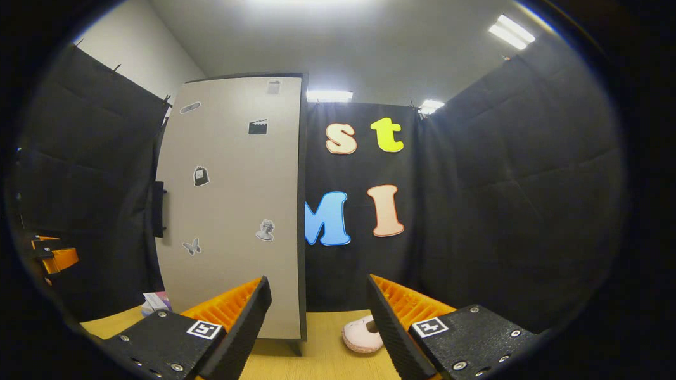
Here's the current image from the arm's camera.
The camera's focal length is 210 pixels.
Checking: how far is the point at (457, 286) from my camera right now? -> 71.4 centimeters
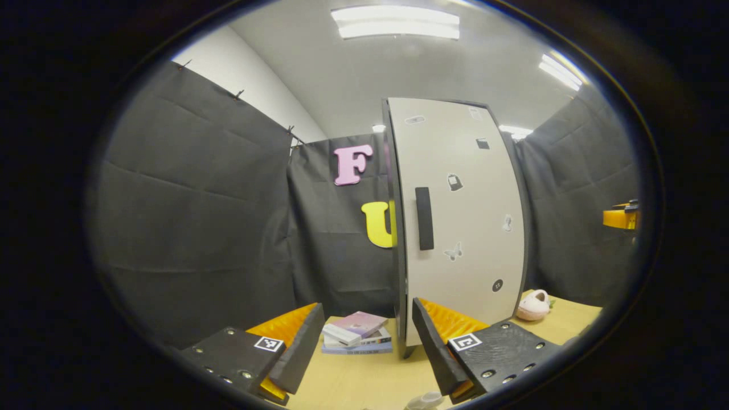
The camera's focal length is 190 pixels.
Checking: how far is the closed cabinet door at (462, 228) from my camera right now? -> 42.4 centimeters
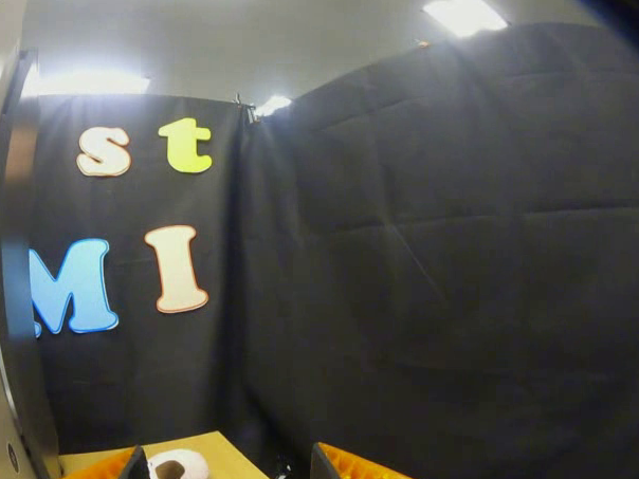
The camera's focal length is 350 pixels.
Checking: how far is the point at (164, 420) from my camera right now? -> 80.1 centimeters
